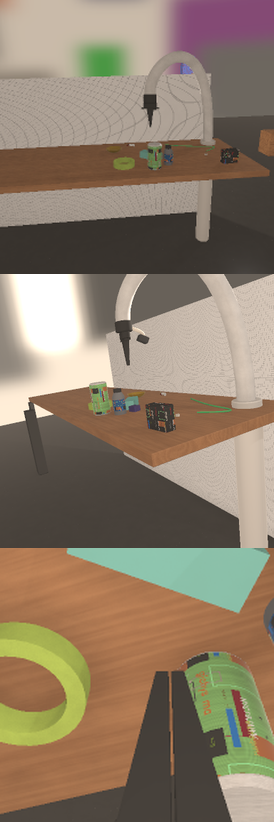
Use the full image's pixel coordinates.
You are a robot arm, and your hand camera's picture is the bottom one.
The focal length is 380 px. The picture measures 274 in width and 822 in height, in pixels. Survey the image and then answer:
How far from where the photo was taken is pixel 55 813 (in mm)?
1684

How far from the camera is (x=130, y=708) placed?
340 millimetres

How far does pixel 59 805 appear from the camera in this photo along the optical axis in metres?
1.65

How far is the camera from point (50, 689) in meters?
0.33
